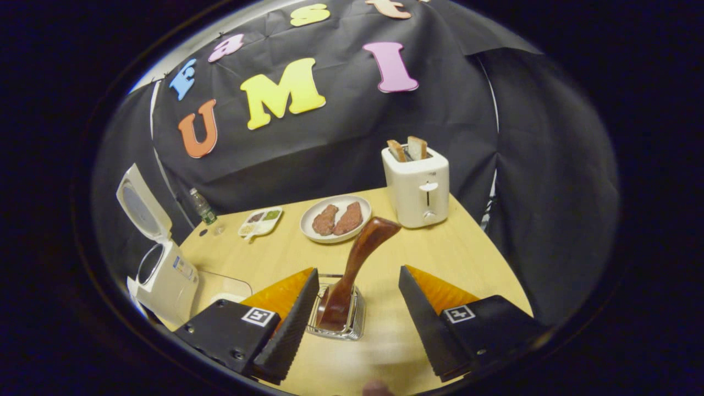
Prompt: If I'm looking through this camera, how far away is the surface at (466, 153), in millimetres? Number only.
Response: 639

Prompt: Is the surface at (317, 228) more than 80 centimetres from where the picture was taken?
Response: no

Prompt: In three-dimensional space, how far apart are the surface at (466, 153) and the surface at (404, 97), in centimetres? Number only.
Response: 38.0

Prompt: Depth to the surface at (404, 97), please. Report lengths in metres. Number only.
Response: 0.559

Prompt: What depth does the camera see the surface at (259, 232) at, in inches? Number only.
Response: 19.5

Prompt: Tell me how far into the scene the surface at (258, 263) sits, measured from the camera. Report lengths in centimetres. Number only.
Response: 38.9

